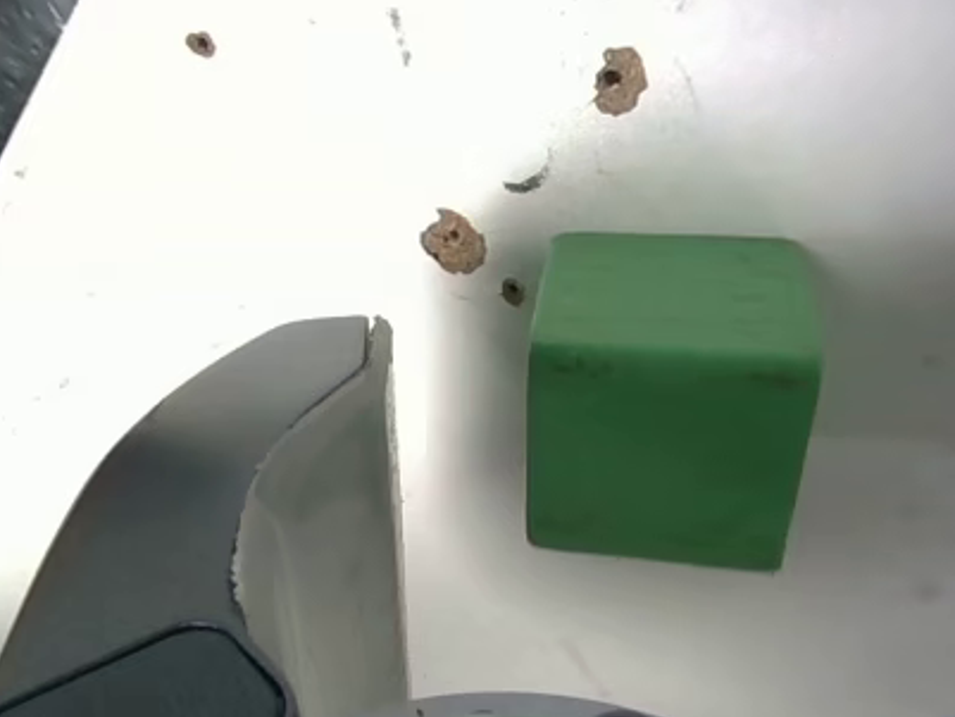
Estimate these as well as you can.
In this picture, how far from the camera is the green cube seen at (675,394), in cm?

Somewhere near 13.2 centimeters.

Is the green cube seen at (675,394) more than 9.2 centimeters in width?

no

